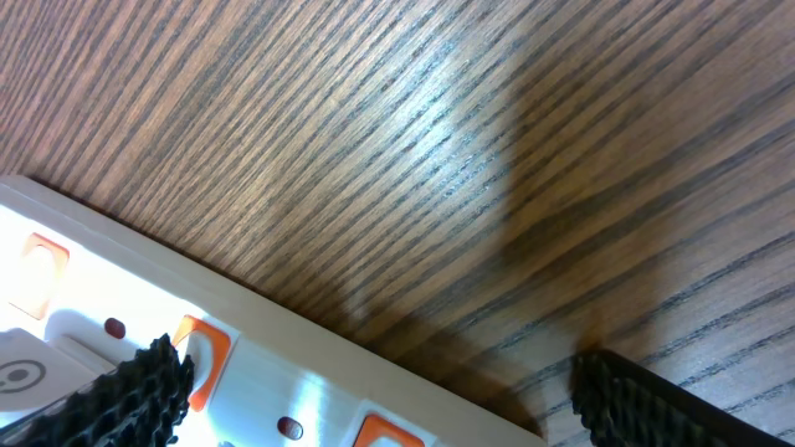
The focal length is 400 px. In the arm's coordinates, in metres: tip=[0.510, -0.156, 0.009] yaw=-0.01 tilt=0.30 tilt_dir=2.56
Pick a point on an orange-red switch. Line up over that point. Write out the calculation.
Orange-red switch: at (379, 428)
Where the gripper would land: (407, 336)
Gap right in the image ~ -0.002 m
Gap up in the image ~ -0.013 m
Image right, in the arm's axes = (cos(yaw), sin(yaw)) = (cos(-0.01), sin(-0.01)) = (1.000, -0.010)
Image up, in the arm's axes = (-sin(yaw), cos(yaw)) = (0.010, 1.000)
Move = gap right * image right + gap up * image up = -0.002 * (1.000, -0.010) + (-0.013) * (0.010, 1.000) = (-0.002, -0.013) m
Goal = tip + move = (0.510, -0.156) + (-0.002, -0.013) = (0.508, -0.169) m
Distance to move = sqrt((-0.002)**2 + (-0.013)**2) = 0.013 m
Already lined up (within 0.02 m)? 0.013 < 0.02, so yes
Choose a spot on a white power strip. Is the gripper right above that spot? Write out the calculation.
White power strip: at (293, 384)
Where the gripper would land: (407, 336)
Gap right in the image ~ -0.023 m
Gap up in the image ~ -0.005 m
Image right, in the arm's axes = (cos(yaw), sin(yaw)) = (cos(-0.01), sin(-0.01)) = (1.000, -0.010)
Image up, in the arm's axes = (-sin(yaw), cos(yaw)) = (0.010, 1.000)
Move = gap right * image right + gap up * image up = -0.023 * (1.000, -0.010) + (-0.005) * (0.010, 1.000) = (-0.023, -0.005) m
Goal = tip + move = (0.510, -0.156) + (-0.023, -0.005) = (0.487, -0.161) m
Distance to move = sqrt((-0.023)**2 + (-0.005)**2) = 0.024 m
Lined up (within 0.02 m)? 0.024 >= 0.02, so no
